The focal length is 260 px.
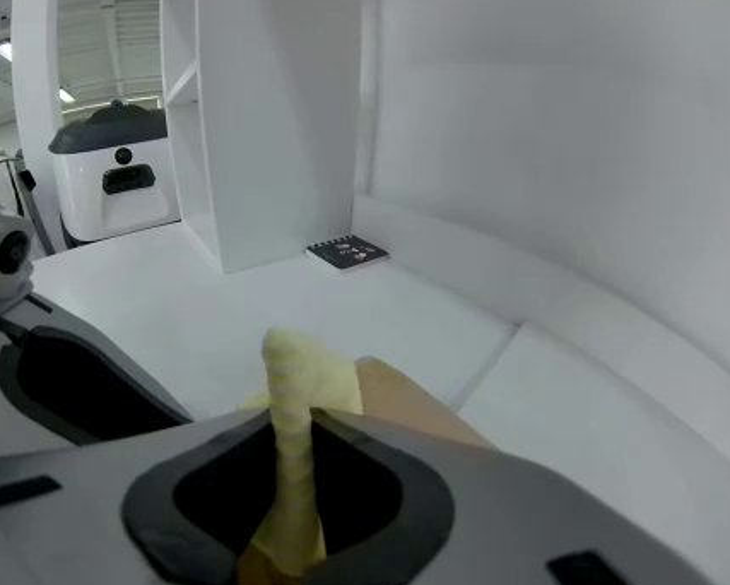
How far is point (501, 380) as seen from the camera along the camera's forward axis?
0.202m

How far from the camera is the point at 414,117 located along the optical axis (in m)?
0.328

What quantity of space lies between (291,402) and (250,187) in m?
0.272

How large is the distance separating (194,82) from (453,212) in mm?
374

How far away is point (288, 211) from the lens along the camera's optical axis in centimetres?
32.6

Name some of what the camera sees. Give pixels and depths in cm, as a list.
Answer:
- book (411, 395): 14.0 cm
- cloth (296, 421): 8.8 cm

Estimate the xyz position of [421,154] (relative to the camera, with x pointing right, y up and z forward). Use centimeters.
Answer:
(8.6, 19.1, 34.4)

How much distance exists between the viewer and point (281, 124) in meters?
0.263

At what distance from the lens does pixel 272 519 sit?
8.7 cm

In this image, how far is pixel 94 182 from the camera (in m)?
0.472

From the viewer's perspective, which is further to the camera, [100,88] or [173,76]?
[100,88]

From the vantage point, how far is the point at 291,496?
0.088 m

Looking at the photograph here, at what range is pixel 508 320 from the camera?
0.299m

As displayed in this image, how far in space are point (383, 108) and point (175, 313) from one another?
40.8 centimetres

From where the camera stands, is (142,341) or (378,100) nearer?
(142,341)

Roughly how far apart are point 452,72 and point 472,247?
221 millimetres

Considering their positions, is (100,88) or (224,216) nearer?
(224,216)

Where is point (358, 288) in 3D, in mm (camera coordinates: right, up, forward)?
(-8, 5, 315)
